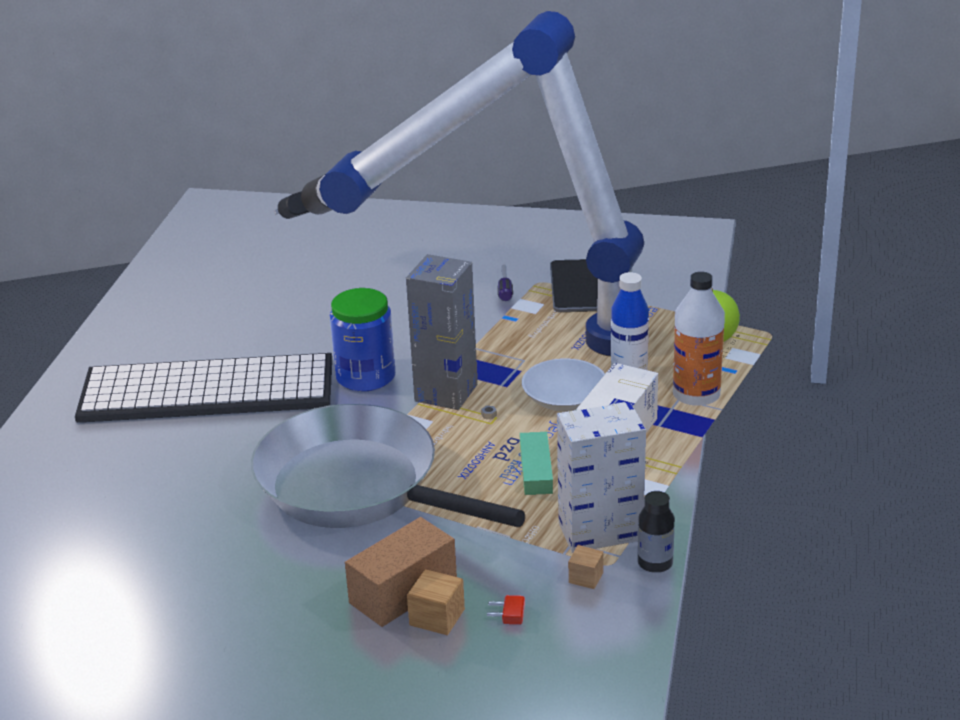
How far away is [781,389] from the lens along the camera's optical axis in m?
3.835

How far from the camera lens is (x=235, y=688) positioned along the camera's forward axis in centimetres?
180.2

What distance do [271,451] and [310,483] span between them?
7.2cm

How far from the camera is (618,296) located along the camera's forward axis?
223.6cm

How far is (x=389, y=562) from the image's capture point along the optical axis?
73.89 inches

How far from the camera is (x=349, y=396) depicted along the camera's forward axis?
7.532ft

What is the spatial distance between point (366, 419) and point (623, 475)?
421 mm

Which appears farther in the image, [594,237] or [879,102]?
[879,102]

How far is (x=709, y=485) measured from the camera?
3526 millimetres

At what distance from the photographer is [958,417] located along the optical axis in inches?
146.06

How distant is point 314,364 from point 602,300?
429 millimetres

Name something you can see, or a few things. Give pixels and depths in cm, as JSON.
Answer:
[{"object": "phone", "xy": [573, 286], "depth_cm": 252.2}, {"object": "bowl", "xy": [561, 383], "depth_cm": 229.4}]

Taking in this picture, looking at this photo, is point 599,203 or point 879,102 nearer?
point 599,203

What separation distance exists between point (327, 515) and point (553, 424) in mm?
375

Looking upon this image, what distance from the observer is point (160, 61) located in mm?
4220

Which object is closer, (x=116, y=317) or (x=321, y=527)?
(x=321, y=527)

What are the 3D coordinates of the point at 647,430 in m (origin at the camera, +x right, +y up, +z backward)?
(0.228, -0.096, -2.193)

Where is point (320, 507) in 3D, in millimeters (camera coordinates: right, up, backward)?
(-205, -190, -2071)
